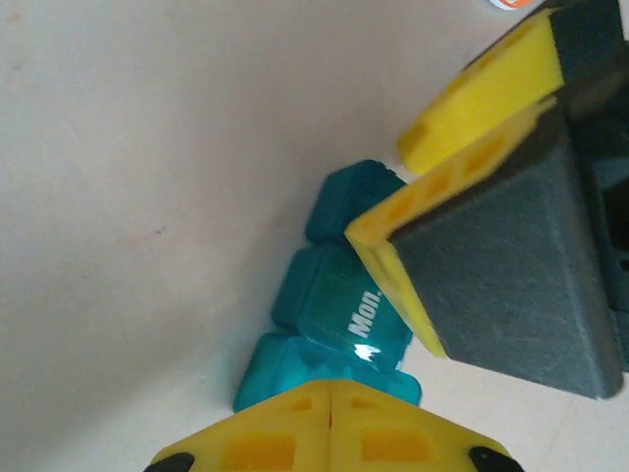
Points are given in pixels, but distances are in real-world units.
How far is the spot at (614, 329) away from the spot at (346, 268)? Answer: The spot at (346, 268) lies at a distance from the spot at (614, 329) of about 6.6cm.
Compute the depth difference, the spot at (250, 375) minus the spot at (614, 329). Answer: Depth-wise, the spot at (250, 375) exceeds the spot at (614, 329) by 4.2cm.
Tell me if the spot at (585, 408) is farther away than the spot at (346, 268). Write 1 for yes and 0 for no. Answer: 1
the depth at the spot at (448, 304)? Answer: The picture puts the spot at (448, 304) at a depth of 9.2cm.
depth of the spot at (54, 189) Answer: The range from the camera to the spot at (54, 189) is 11.1cm.
